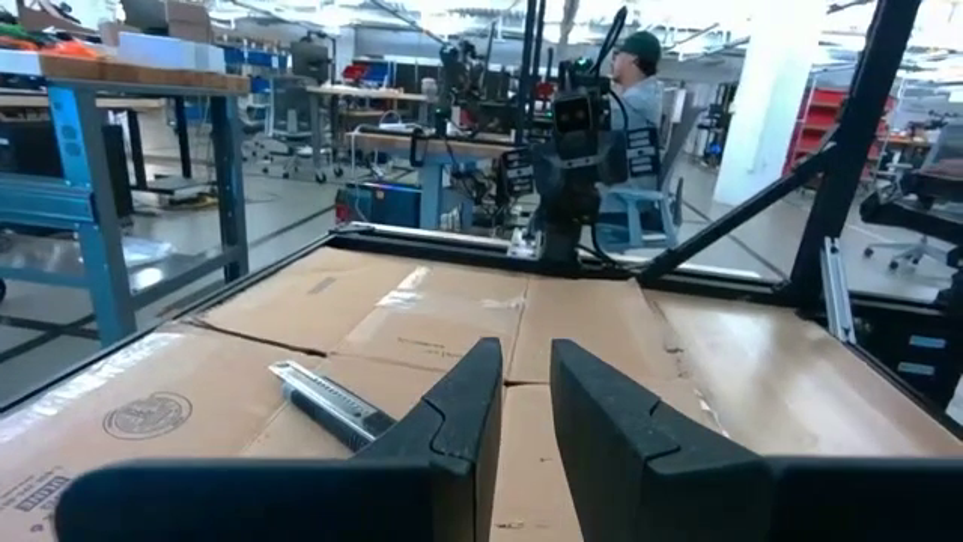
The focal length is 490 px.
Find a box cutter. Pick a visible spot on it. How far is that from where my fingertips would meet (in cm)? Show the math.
Where the fingertips would meet: pixel (530, 361), depth ≈ 11.0 cm
Box cutter: pixel (339, 411), depth ≈ 36.4 cm
Forward = object depth - fingertip depth = 36.4 - 11.0 = 25.4 cm
Right of the fingertips ≈ -12.0 cm
Down from the fingertips ≈ 8.2 cm
Distance = √(forward² + right² + down²) = √(25.4² + (-12.0)² + 8.2²) = 29.3 cm
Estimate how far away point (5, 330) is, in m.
2.05
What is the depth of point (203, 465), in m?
0.04
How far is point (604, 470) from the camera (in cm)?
7.3
